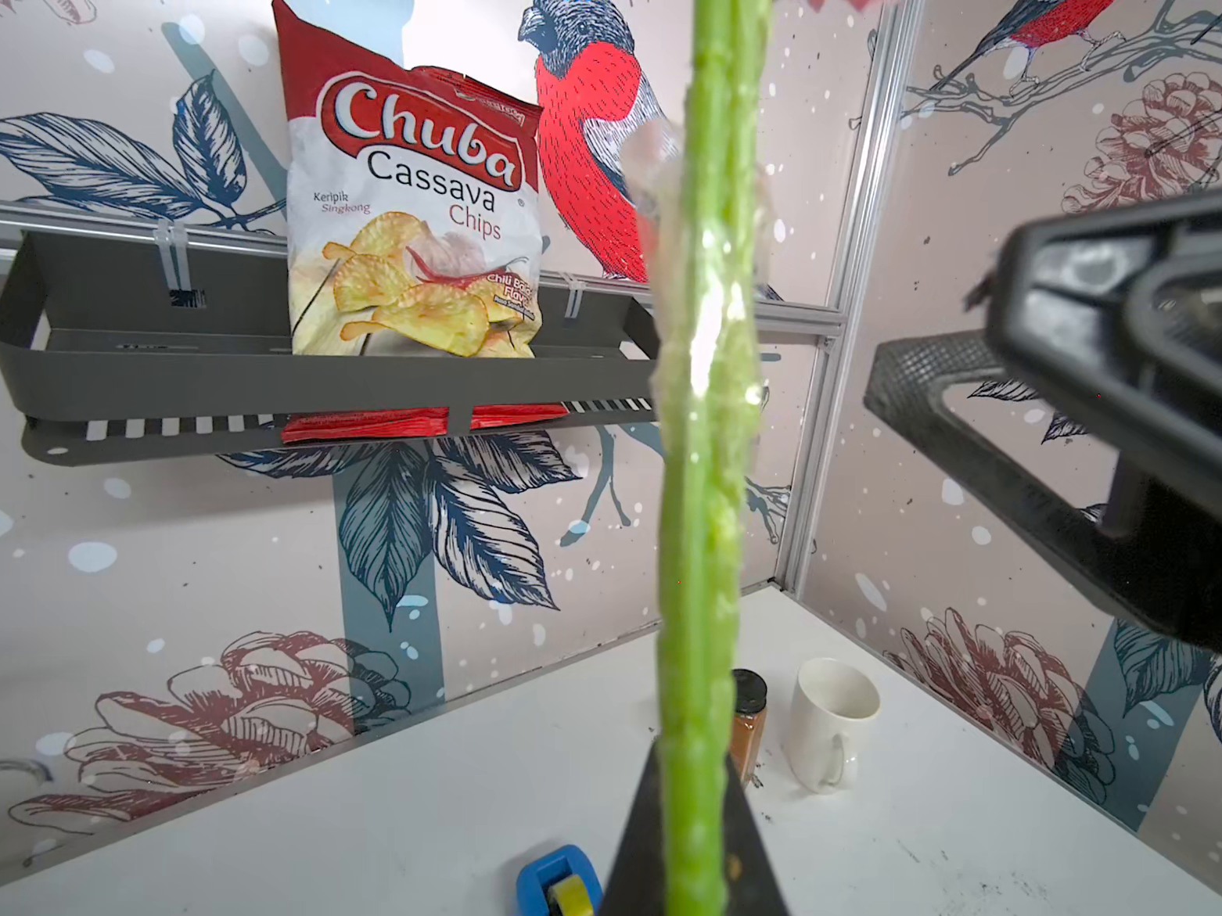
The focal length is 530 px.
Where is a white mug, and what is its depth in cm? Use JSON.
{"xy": [831, 760], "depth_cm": 49.9}
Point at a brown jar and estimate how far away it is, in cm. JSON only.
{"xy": [752, 738], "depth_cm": 49.2}
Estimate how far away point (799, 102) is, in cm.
67.0
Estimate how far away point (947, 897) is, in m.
0.452
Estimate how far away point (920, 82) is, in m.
0.692
